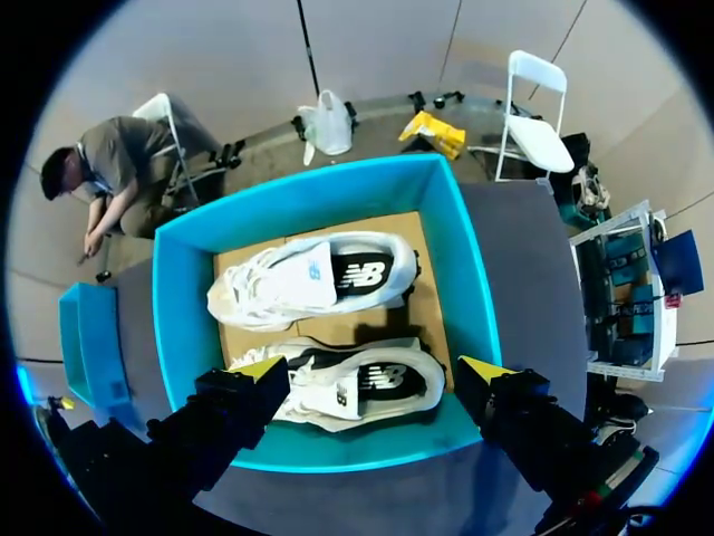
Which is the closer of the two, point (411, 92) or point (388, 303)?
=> Point (388, 303).
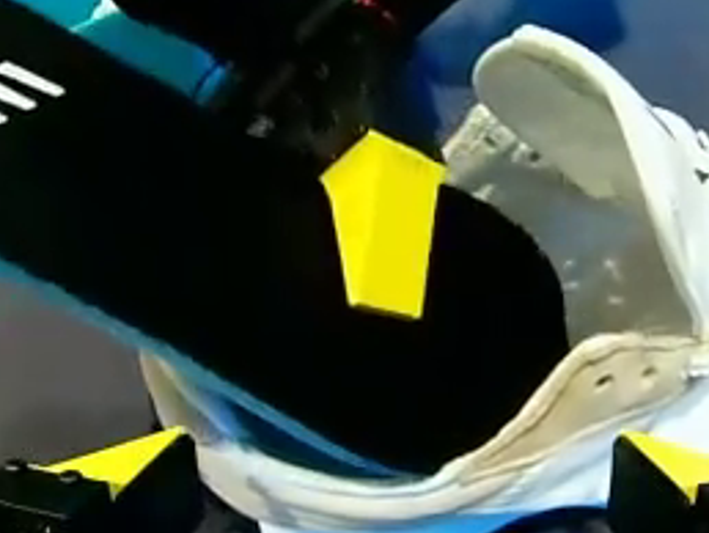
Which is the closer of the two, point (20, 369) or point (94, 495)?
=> Point (94, 495).
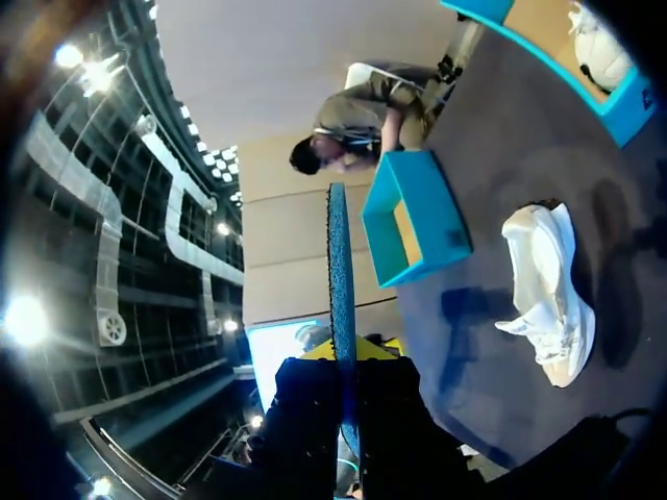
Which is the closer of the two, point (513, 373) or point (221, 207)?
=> Point (513, 373).
